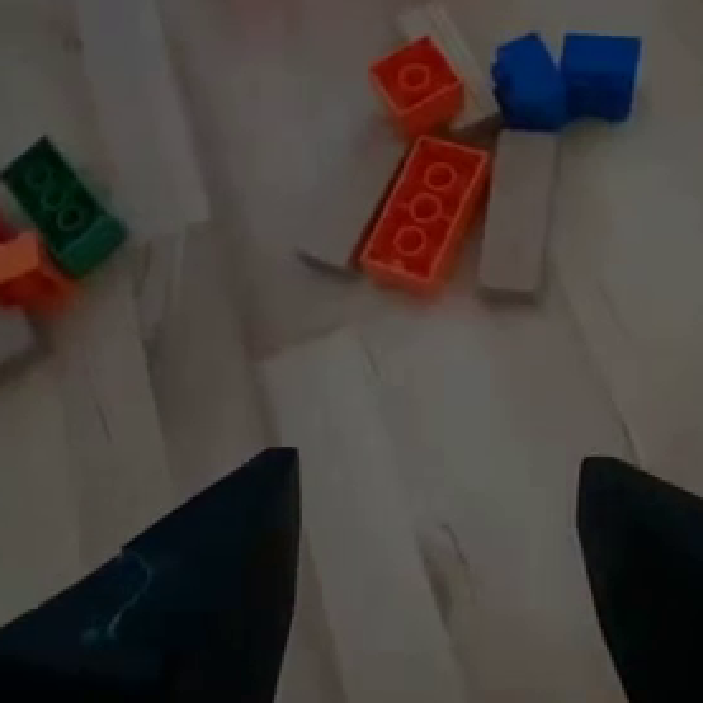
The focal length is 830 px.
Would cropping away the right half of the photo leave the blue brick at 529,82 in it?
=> No
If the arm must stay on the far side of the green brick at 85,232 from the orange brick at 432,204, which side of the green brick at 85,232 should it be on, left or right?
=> Left
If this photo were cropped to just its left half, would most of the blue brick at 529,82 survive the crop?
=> No
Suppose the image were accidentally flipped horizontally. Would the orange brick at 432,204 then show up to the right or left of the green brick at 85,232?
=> Left
